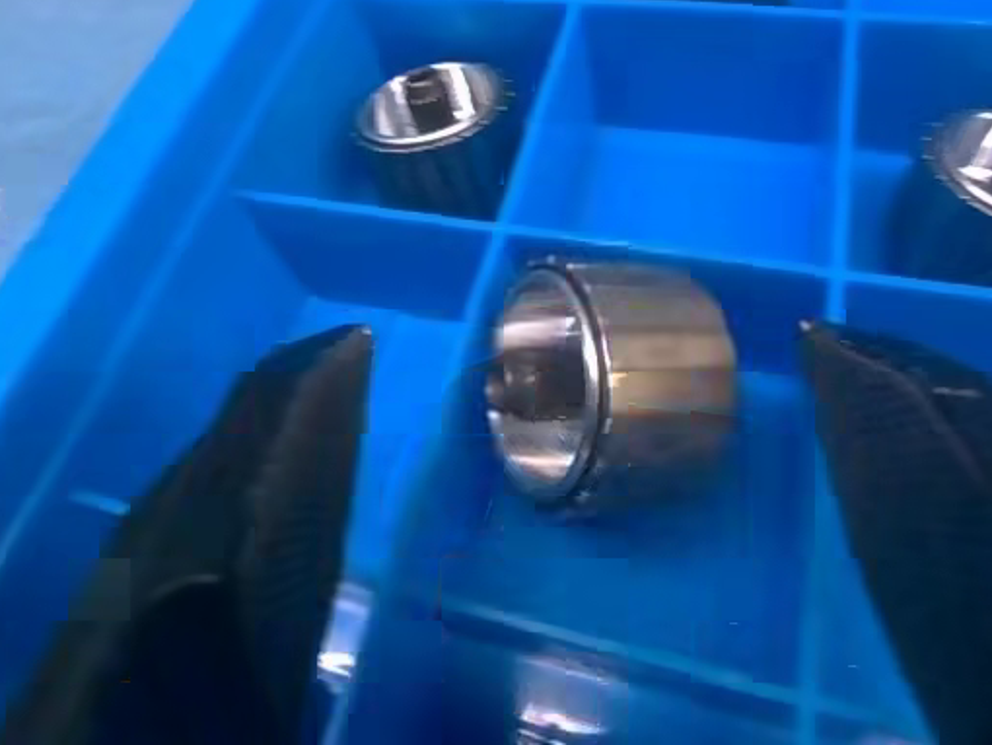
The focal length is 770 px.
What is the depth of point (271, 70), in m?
0.144
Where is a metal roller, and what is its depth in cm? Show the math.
Location: (613, 370)
Edges: (487, 383), (735, 395)
Apparent size = sqrt((735 - 487)^2 + (395 - 383)^2) = 248 px
Real size: about 3.8 cm
Distance from the camera = focal length * real size / apparent size = 770 * 3.8 / 248 = 11.8 cm
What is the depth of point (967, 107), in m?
0.149
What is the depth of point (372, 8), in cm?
16.8
